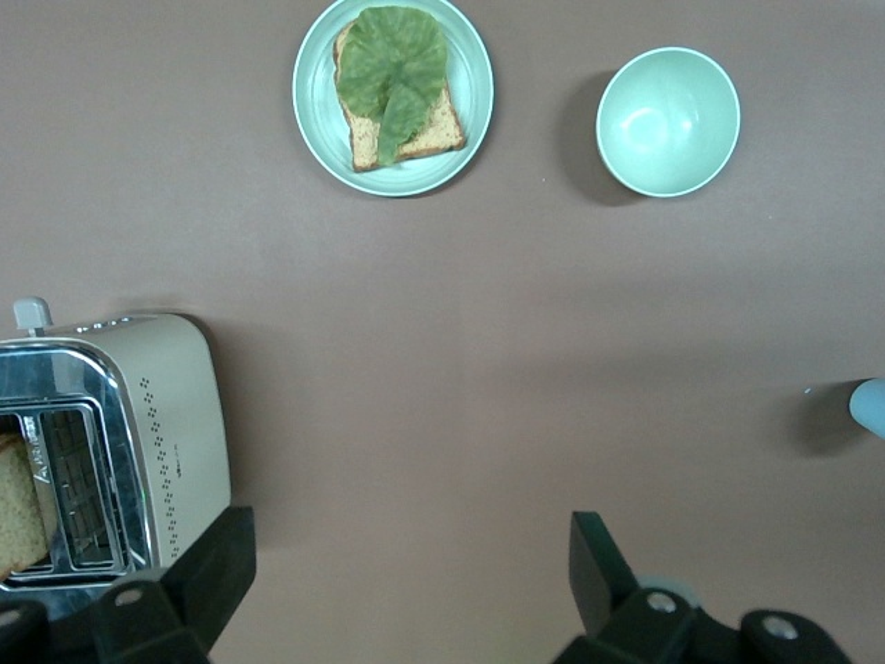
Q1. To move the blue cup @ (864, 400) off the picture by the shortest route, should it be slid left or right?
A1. right

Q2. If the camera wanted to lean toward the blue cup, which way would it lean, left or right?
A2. right

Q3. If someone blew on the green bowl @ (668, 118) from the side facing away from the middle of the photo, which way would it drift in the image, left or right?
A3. left

